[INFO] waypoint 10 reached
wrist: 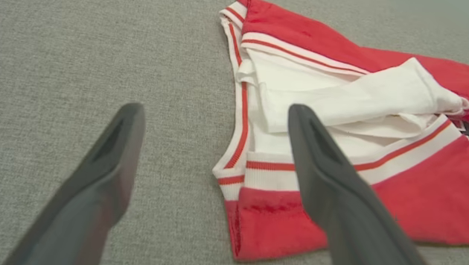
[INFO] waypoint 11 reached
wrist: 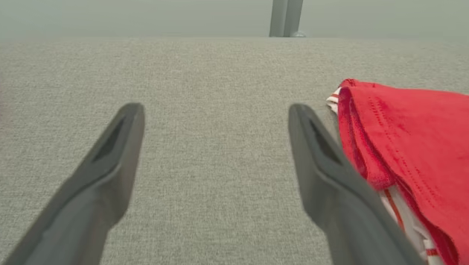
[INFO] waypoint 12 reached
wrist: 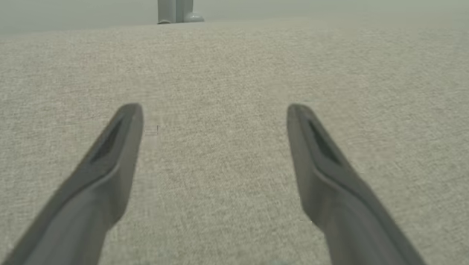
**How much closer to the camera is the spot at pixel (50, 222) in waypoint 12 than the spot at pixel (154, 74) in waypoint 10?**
6.8 in

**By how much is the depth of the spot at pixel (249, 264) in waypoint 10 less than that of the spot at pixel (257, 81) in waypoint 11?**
7.4 in

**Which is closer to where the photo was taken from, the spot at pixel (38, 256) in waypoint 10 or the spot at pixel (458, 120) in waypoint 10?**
the spot at pixel (38, 256) in waypoint 10

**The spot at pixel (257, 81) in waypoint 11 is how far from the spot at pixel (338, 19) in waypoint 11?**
20.8 in

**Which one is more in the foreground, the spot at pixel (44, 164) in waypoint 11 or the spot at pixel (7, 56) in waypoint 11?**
the spot at pixel (44, 164) in waypoint 11

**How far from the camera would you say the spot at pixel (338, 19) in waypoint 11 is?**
32.0 in

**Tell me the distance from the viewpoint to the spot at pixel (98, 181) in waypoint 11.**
3.0 in

